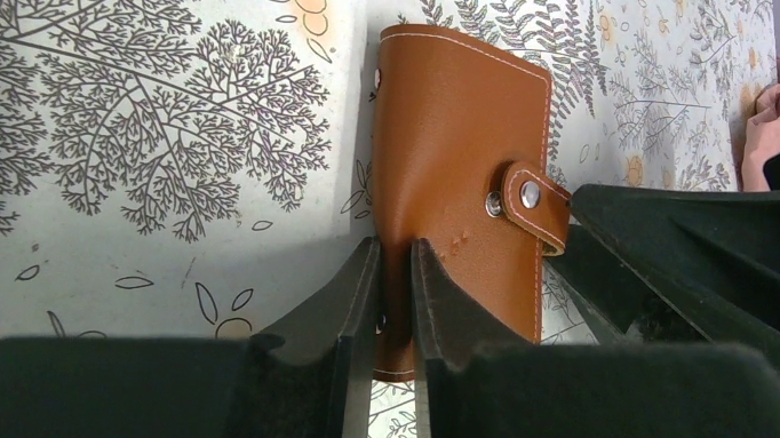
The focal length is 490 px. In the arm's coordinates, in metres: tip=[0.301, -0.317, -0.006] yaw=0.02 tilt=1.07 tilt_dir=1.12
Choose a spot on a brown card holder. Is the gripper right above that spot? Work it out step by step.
Brown card holder: pixel (464, 192)
Going straight down, the gripper lands at: (377, 245)
Error right in the image ≈ 0.024 m
Error up in the image ≈ 0.017 m
Image right, in the arm's axes = (cos(yaw), sin(yaw)) = (cos(0.02), sin(0.02)) = (1.000, 0.020)
Image up, in the arm's axes = (-sin(yaw), cos(yaw)) = (-0.020, 1.000)
Move = error right × image right + error up × image up = 0.024 × (1.000, 0.020) + 0.017 × (-0.020, 1.000) = (0.024, 0.017) m
Goal = tip + move = (0.301, -0.317) + (0.024, 0.017) = (0.325, -0.300) m
Distance to move = √(0.024² + 0.017²) = 0.029 m
Lined up (within 0.02 m)? 0.029 ≥ 0.02, so no
